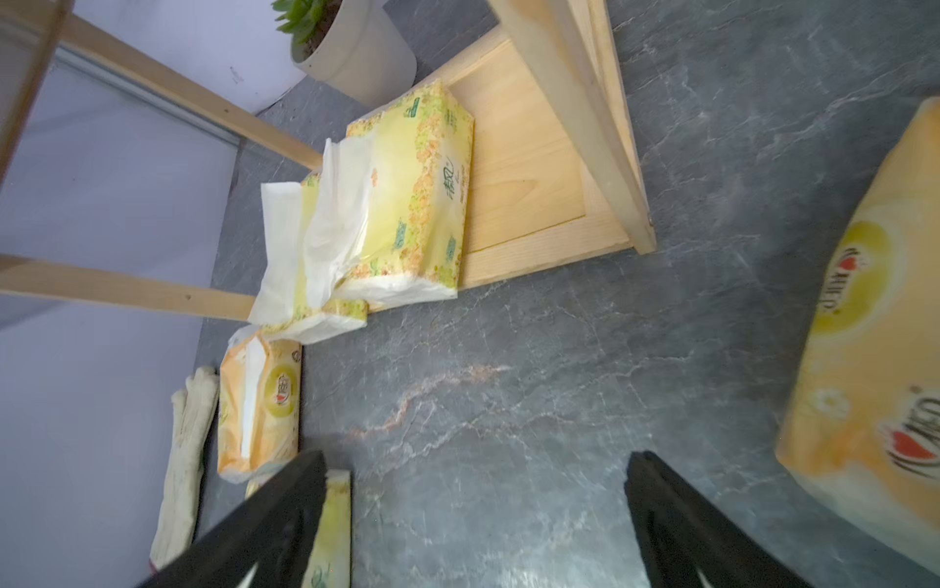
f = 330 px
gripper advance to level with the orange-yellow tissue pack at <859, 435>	0.011 m
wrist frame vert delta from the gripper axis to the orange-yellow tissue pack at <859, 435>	up by 0.003 m
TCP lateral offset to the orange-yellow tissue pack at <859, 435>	right by 0.120 m
